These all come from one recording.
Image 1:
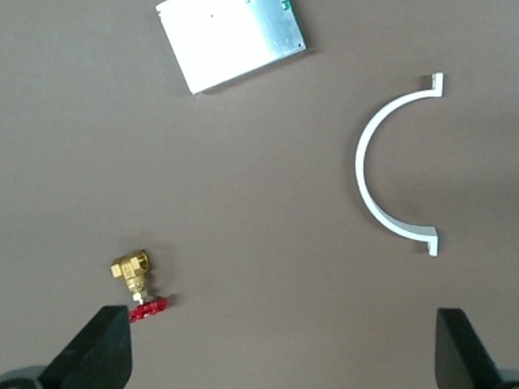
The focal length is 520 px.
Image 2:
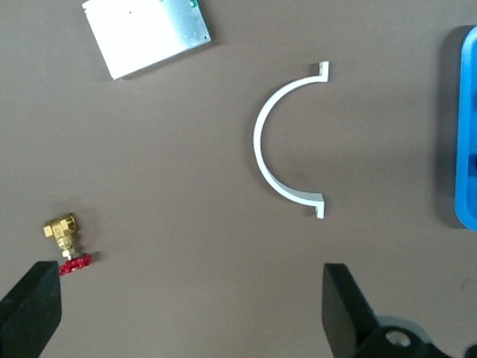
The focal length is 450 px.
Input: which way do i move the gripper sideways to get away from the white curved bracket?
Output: left
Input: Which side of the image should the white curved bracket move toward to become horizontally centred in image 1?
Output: left
